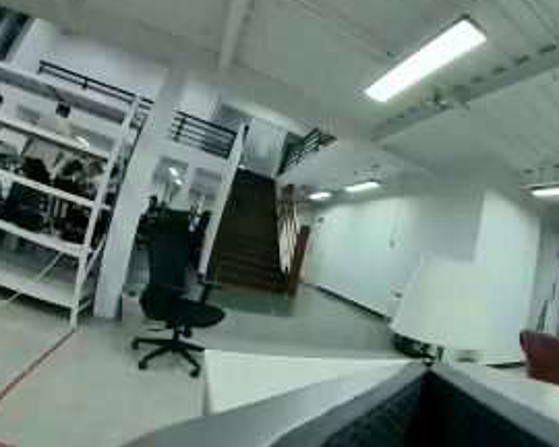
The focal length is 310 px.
The depth of the point at (253, 234) is 6.30 m.
Between the point at (473, 13) and the point at (253, 234), the distance is 5.29 m.
The distance from the camera to the point at (158, 27) exceeds that to the point at (450, 340) by 2.78 m.
The camera sees the point at (522, 265) at a depth of 3.33 m.
The depth of the point at (288, 323) is 3.76 m.
Given the point at (150, 253) and the point at (473, 13), the farther one from the lens is the point at (150, 253).
